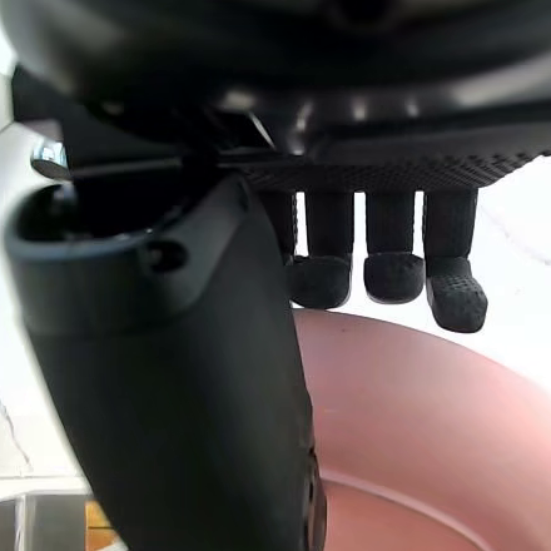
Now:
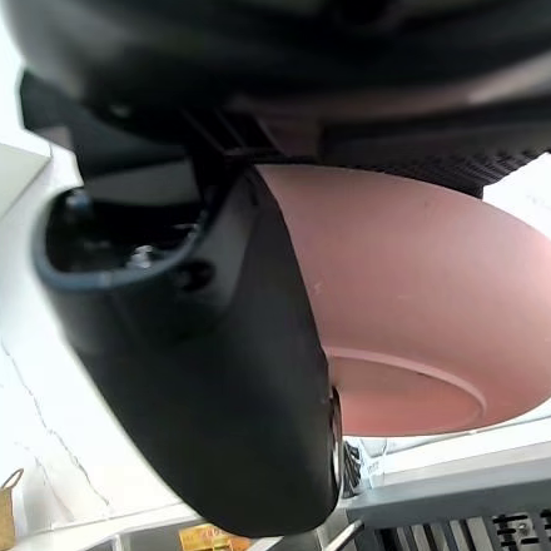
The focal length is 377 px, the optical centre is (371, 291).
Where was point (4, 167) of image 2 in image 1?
out of view
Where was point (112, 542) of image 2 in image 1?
[16, 502]
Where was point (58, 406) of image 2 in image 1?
out of view
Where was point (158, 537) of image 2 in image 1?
[65, 505]
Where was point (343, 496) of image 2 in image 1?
hidden
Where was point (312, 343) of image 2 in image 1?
on the gripper
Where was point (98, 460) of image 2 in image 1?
[26, 414]
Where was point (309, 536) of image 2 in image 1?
hidden
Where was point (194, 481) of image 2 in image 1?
on the gripper
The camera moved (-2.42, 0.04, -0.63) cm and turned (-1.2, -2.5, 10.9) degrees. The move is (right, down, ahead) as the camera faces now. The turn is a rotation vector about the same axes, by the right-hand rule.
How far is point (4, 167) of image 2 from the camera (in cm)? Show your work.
In image 1: out of view, so can't triangulate
Estimated depth ≈ 84.4 cm
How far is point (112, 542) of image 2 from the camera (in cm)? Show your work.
In image 1: (16, 502)
Lens distortion: too large to triangulate
Estimated depth ≈ 49.4 cm
